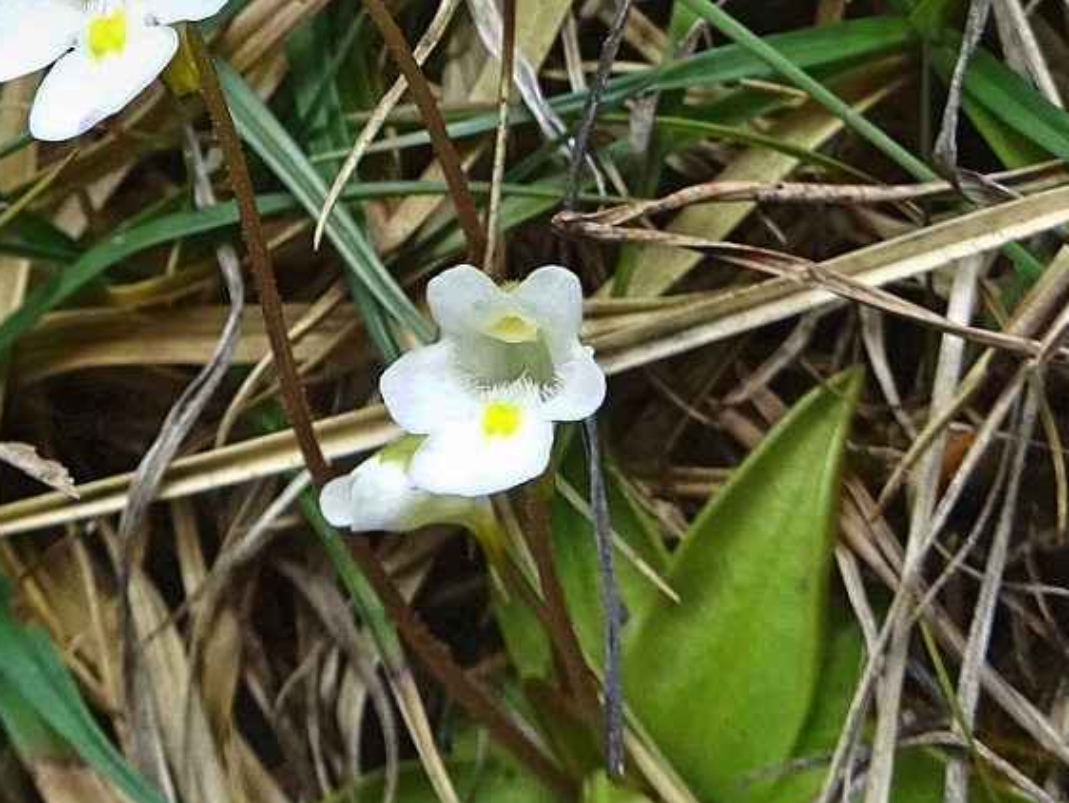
Question: Estimate the broad green leaf at (748, 606)'s real width, not how big it looks in the image. Use centimeters.
Answer: about 0.9 cm

Question: I'd like the distance from the camera to the flower petal at (99, 80). Use centimeters.
Answer: about 8.8 cm

Question: what is distance of the broad green leaf at (748, 606) to the camera
Use centimeters.
Answer: about 10.6 cm

